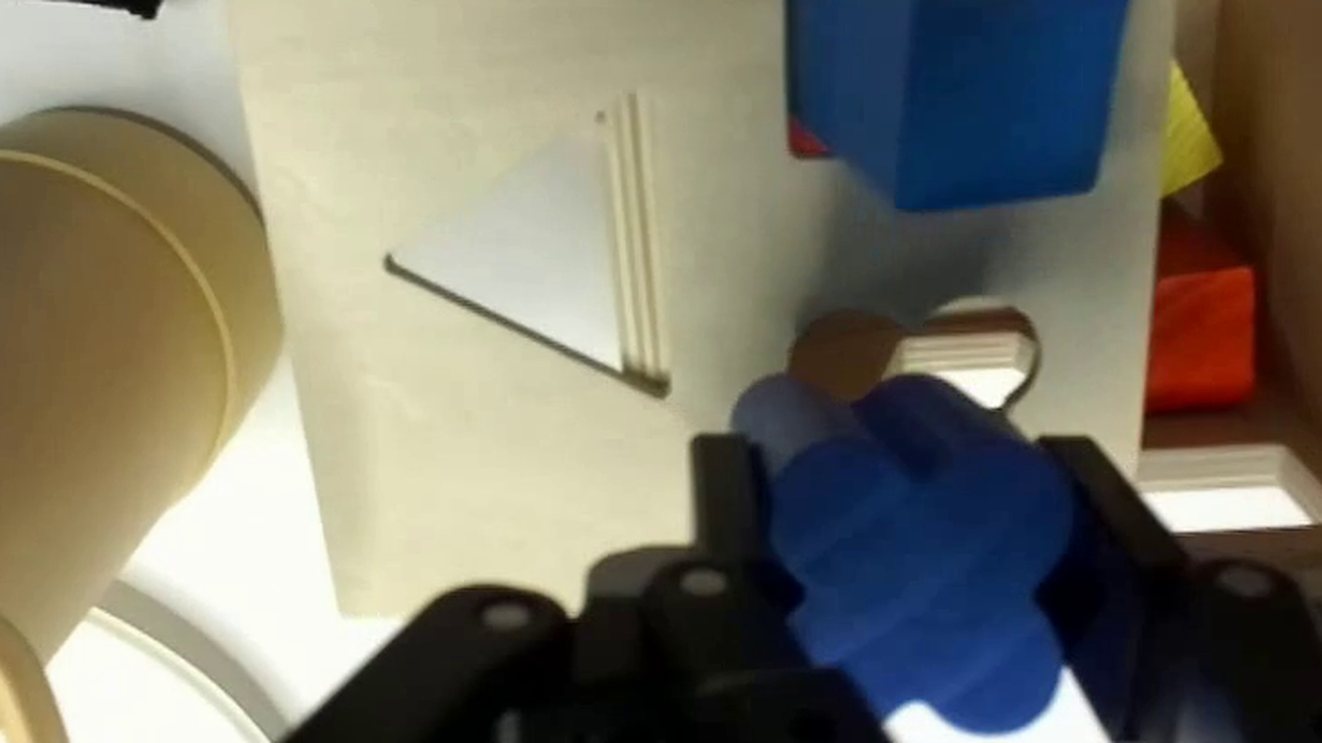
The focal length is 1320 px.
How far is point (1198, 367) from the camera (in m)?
0.265
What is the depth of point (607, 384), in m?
0.202
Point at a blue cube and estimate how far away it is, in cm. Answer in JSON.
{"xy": [952, 9], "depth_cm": 14.9}
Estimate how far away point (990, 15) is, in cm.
14.9
